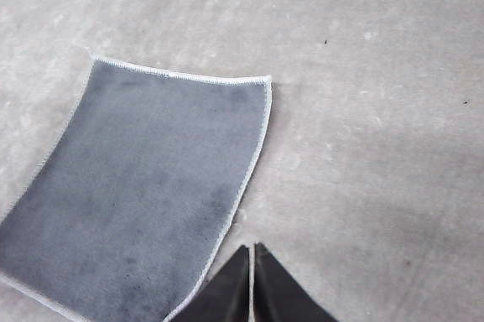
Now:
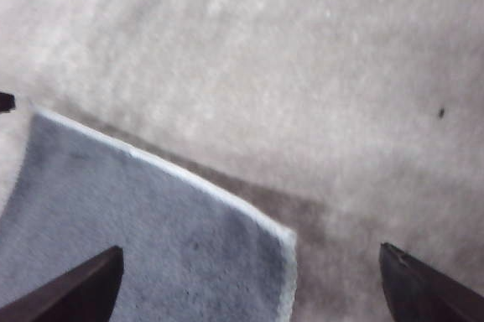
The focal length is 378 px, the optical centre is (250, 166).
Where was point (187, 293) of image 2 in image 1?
[213, 129]
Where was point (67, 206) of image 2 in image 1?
[124, 110]
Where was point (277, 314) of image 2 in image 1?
[261, 126]
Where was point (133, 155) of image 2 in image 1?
[170, 75]
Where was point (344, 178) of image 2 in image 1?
[289, 69]
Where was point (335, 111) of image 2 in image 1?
[283, 45]
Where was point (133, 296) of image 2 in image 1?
[180, 139]
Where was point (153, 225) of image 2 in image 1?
[188, 107]
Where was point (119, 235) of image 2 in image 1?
[166, 115]
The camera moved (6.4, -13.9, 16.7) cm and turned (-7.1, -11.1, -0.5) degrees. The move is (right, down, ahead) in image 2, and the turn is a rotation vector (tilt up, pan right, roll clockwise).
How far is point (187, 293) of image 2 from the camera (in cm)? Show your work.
In image 1: (213, 129)
Lens distortion: small
Without the rotation = (213, 129) rotated by (7.1, 11.1, 0.5) degrees = (287, 81)
Shift in y = 81 - 293 = -212 px
Pixels from centre = 81 - 166 = -85 px
Depth = (focal length * move down - pixels from centre * move ahead) / shift = (378 * (-13.9) - (-85) * 16.7) / (-212) = (-5254.2 - (-1419.5)) / (-212) = -3834.7 / (-212) = 18.1 cm
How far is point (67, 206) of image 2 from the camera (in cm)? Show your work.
In image 1: (124, 110)
Lens distortion: small
Without the rotation = (124, 110) rotated by (7.1, 11.1, 0.5) degrees = (200, 64)
Shift in y = 64 - 206 = -142 px
Pixels from centre = 64 - 166 = -102 px
Depth = (focal length * move down - pixels from centre * move ahead) / shift = (378 * (-13.9) - (-102) * 16.7) / (-142) = (-5254.2 - (-1703.4)) / (-142) = -3550.8 / (-142) = 25.0 cm
